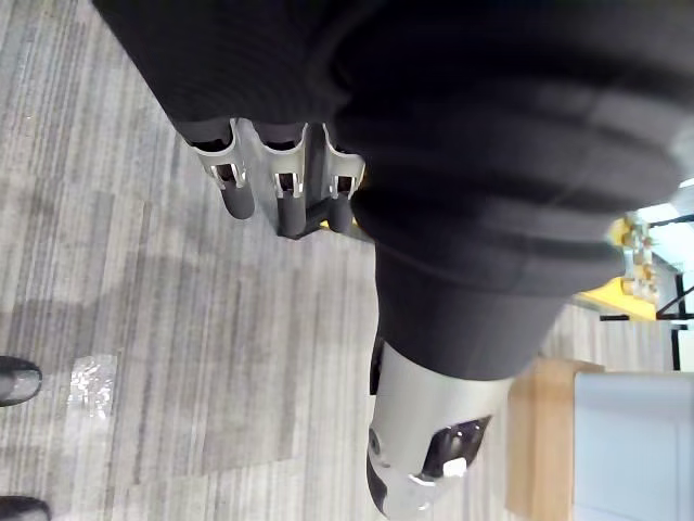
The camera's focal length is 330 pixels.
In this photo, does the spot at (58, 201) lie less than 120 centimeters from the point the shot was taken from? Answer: Yes.
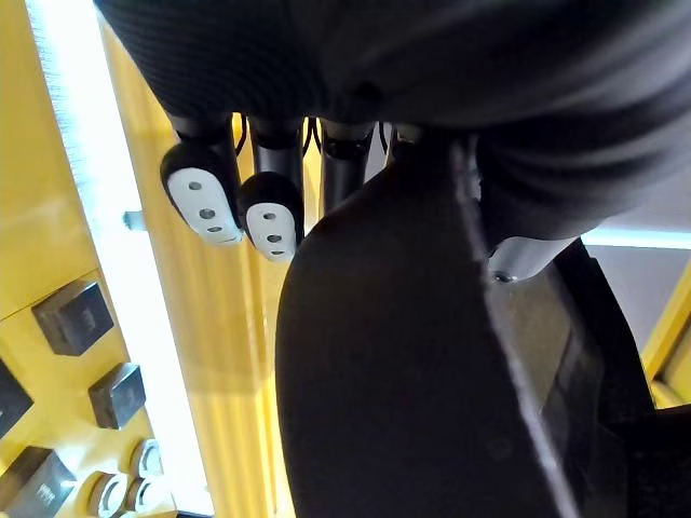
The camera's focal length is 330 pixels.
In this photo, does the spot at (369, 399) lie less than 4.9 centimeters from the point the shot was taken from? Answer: No.
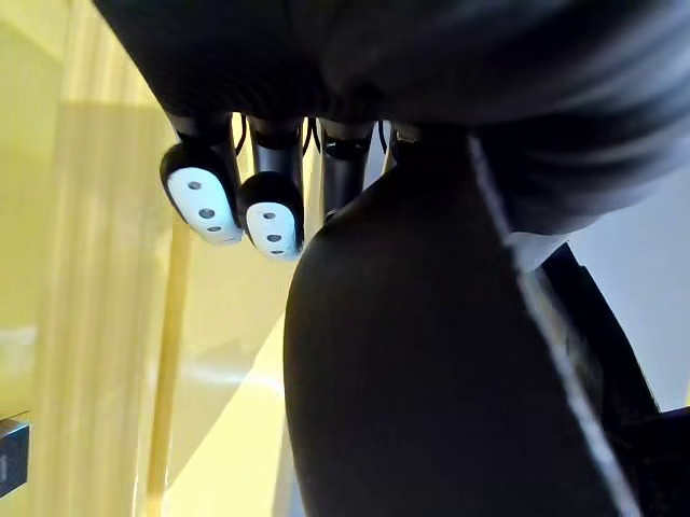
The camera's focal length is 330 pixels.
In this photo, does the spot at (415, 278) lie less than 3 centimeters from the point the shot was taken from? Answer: No.
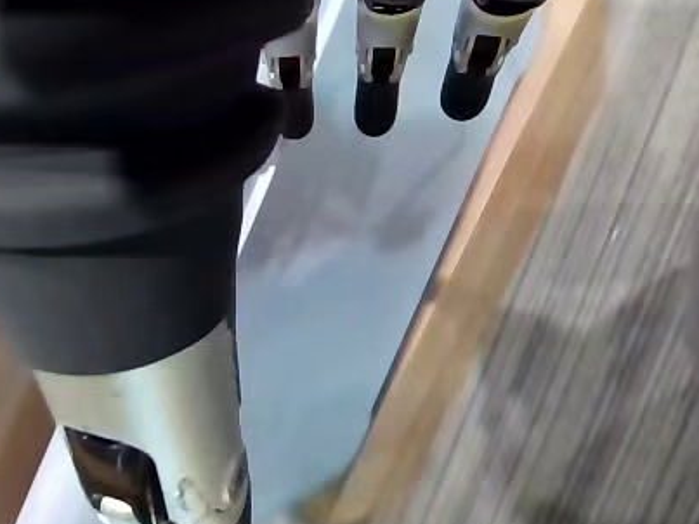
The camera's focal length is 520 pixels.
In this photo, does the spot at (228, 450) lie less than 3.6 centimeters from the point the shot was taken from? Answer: No.
